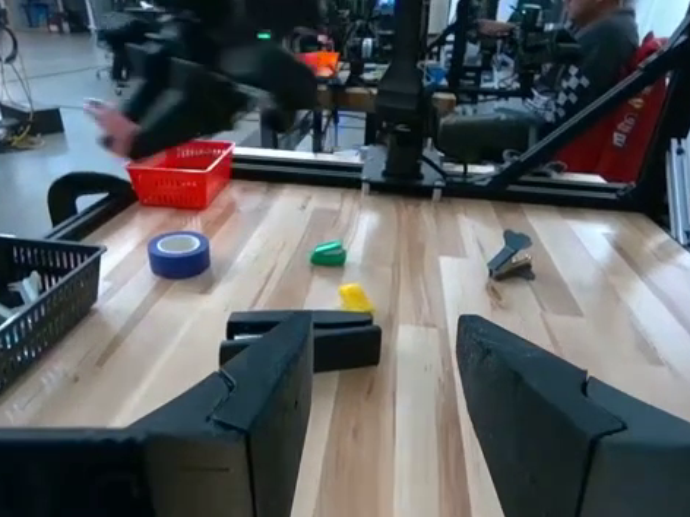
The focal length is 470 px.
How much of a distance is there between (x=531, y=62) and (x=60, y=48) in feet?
18.051

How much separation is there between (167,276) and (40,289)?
0.364ft

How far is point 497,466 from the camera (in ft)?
0.279

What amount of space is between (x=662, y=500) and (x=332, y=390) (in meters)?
0.312

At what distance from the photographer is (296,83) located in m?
0.312

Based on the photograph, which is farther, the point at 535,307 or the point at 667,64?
the point at 667,64

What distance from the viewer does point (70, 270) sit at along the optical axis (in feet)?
1.371

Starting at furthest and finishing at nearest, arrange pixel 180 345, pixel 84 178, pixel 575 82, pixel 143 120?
pixel 575 82 → pixel 84 178 → pixel 180 345 → pixel 143 120

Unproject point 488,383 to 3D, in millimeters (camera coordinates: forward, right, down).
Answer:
(88, 27, 23)

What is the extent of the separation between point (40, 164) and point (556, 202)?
361.6cm

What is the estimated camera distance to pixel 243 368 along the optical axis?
76 millimetres

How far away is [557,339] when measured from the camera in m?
0.417

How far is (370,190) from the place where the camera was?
0.731 m

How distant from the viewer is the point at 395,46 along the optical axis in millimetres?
644

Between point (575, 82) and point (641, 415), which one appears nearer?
point (641, 415)

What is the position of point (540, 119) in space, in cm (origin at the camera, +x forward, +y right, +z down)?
(186.4, 77.0, -55.0)

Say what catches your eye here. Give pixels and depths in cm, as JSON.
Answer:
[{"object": "blue tape roll", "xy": [179, 253], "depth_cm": 47.5}]

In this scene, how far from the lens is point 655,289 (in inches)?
19.73
